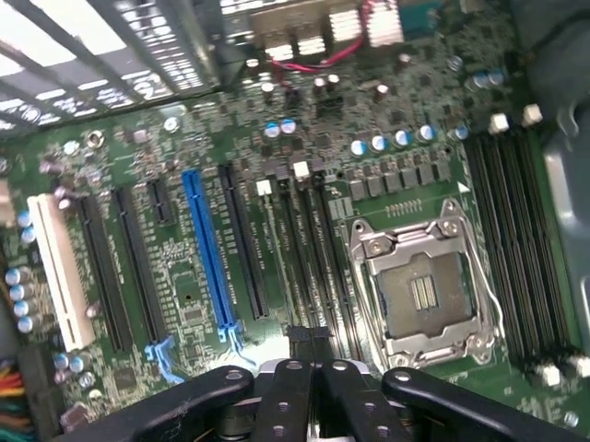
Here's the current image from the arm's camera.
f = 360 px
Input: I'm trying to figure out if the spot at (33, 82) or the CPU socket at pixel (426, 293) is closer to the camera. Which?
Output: The spot at (33, 82)
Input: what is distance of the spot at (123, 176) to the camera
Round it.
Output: 0.21 meters
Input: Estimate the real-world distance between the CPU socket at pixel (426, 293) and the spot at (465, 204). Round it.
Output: 0.06 meters
